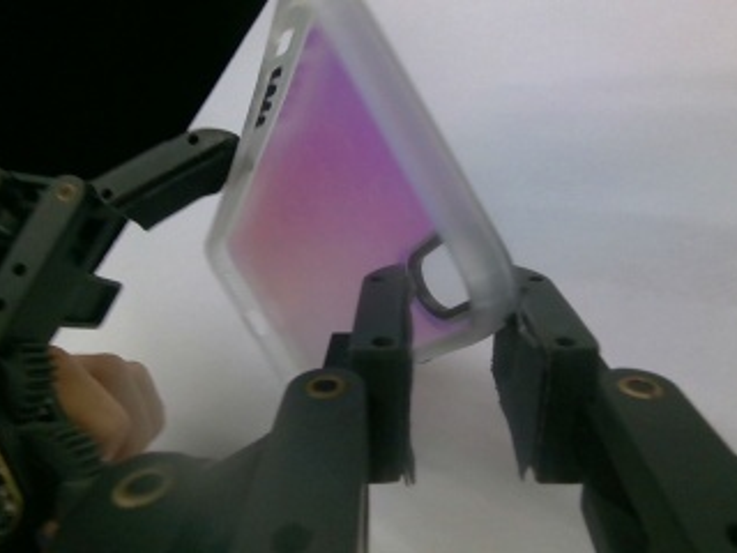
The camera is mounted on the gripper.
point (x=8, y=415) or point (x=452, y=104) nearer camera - point (x=8, y=415)
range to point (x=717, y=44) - 196 mm
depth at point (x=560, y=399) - 70 mm
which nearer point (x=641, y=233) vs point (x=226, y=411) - point (x=641, y=233)
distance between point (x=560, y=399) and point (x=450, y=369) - 142 mm
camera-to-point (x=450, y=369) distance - 210 mm
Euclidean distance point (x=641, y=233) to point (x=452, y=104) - 134 mm
